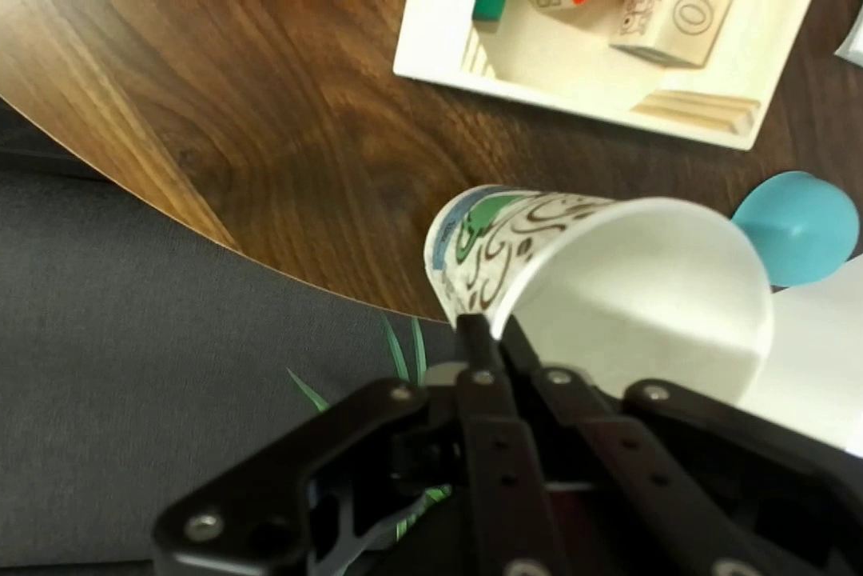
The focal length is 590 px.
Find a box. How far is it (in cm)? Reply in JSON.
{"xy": [538, 61], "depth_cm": 25.2}
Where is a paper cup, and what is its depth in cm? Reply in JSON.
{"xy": [627, 278], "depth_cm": 20.8}
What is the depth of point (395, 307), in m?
0.284
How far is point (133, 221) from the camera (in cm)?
91.6
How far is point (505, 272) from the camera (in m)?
0.170
